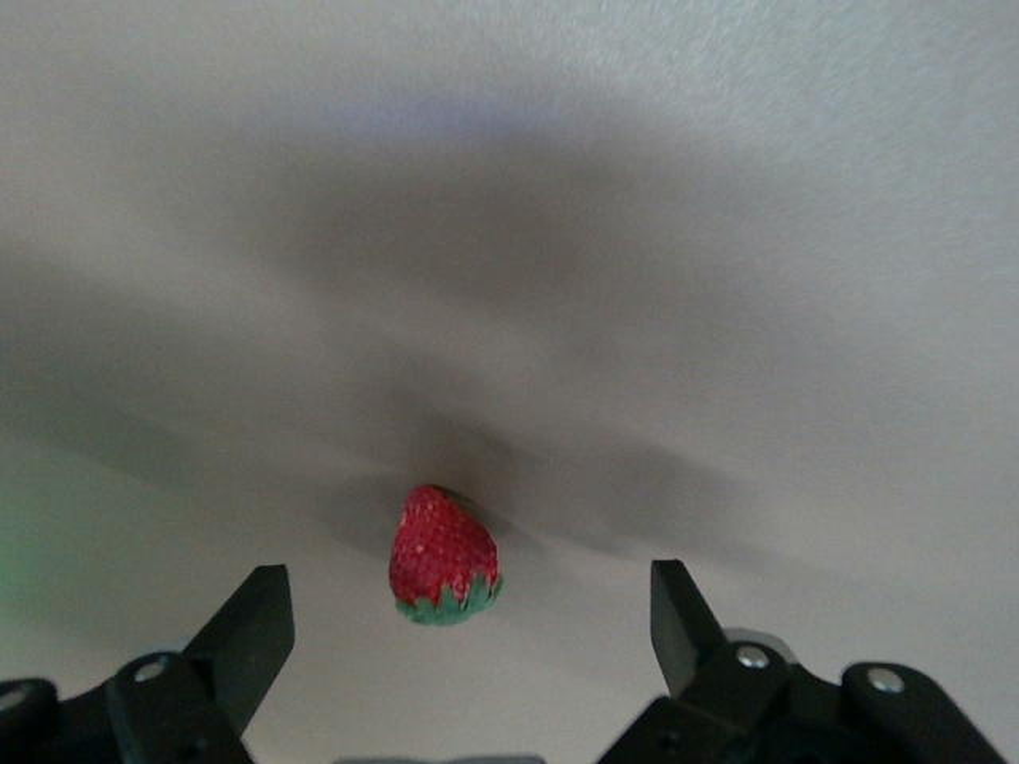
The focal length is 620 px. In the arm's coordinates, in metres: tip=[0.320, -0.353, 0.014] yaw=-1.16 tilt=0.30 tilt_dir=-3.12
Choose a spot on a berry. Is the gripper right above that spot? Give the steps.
Berry: pixel (443, 557)
Going straight down, the gripper lands at: (472, 608)
Offset right in the image ≈ -0.007 m
Offset up in the image ≈ 0.014 m
Image right, in the arm's axes = (cos(yaw), sin(yaw)) = (cos(-1.16), sin(-1.16)) = (0.399, -0.917)
Image up, in the arm's axes = (-sin(yaw), cos(yaw)) = (0.917, 0.399)
Move = offset right * image right + offset up * image up = -0.007 * (0.399, -0.917) + 0.014 * (0.917, 0.399) = (0.010, 0.012) m
Target = tip + move = (0.320, -0.353) + (0.010, 0.012) = (0.330, -0.341) m
Length of the move = sqrt(0.010^2 + 0.012^2) = 0.016 m
Lined up (within 0.02 m)? 0.016 < 0.02, so yes
